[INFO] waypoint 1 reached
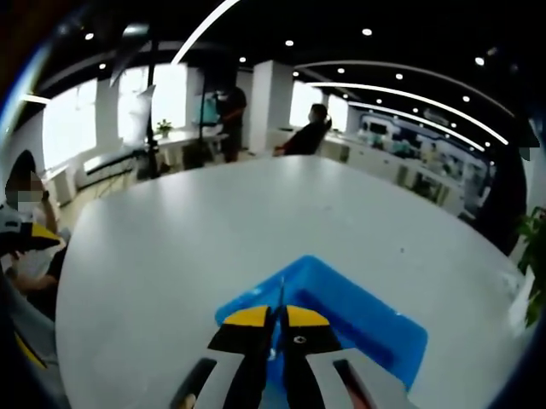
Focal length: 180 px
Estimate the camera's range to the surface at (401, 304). Around 8 inches.
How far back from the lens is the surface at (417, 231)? The camera is 15 inches from the surface at (417, 231).
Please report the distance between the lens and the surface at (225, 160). It's 96 inches away.
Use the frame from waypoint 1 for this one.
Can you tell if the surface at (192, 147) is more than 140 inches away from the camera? no
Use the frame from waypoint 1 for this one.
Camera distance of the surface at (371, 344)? About 6 inches.
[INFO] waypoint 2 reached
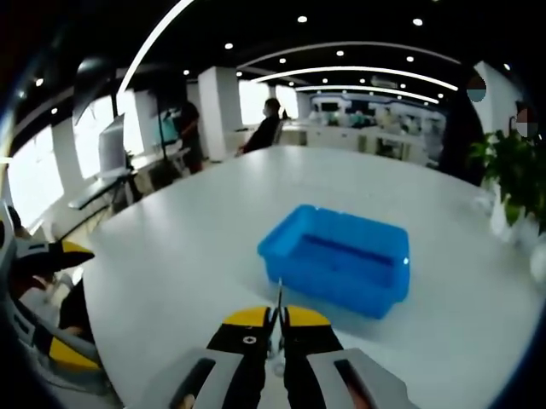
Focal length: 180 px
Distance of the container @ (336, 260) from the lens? That's 9 inches.
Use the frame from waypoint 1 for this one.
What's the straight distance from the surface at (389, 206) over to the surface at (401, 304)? I'd say 15 inches.
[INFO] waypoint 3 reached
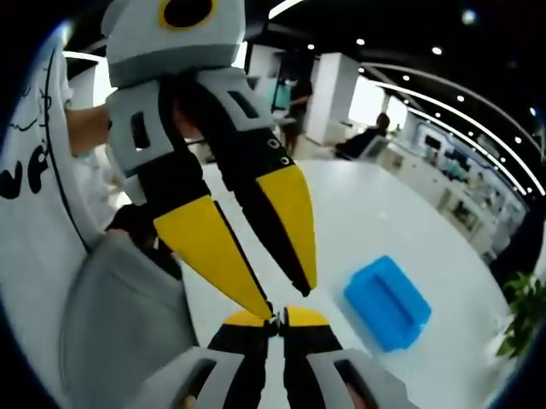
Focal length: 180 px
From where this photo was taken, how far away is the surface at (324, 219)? Its depth is about 19 inches.
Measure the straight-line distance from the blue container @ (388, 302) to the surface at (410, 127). The distance is about 258 inches.
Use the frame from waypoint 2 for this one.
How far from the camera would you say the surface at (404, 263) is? Its depth is about 7 inches.
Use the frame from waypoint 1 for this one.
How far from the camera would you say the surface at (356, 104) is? It's 183 inches away.
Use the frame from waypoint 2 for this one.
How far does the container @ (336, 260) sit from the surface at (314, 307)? approx 3 inches
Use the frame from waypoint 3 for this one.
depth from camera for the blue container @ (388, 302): Somewhere near 11 inches.
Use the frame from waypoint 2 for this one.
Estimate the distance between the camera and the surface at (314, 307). 7 inches.
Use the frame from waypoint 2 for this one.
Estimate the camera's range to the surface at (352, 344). I'd say 5 inches.
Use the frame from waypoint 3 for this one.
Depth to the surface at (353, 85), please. 113 inches or so.
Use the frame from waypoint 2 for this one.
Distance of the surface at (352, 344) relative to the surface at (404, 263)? Just about 4 inches.
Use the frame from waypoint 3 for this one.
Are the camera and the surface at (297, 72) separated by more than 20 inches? yes
